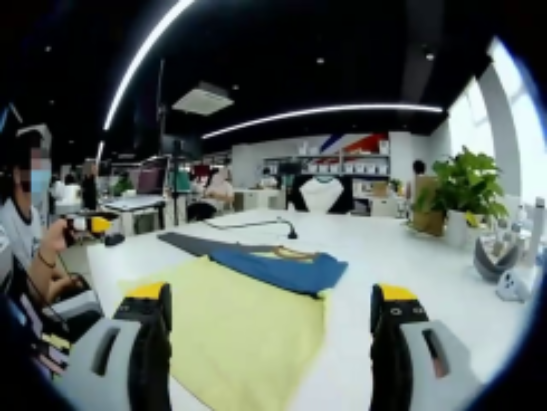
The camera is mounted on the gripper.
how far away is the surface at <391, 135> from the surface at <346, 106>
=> roughly 2.04 m
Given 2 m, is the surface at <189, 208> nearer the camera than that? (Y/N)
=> N
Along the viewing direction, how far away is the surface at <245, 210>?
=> roughly 3.90 m
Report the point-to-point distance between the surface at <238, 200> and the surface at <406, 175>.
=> roughly 4.47 m
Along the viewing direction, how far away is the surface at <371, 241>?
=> roughly 0.56 m
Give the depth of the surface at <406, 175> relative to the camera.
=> roughly 3.85 m
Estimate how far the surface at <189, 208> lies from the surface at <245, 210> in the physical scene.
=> roughly 1.56 m
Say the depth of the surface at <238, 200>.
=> roughly 4.02 m
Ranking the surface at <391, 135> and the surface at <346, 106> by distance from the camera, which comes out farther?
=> the surface at <391, 135>
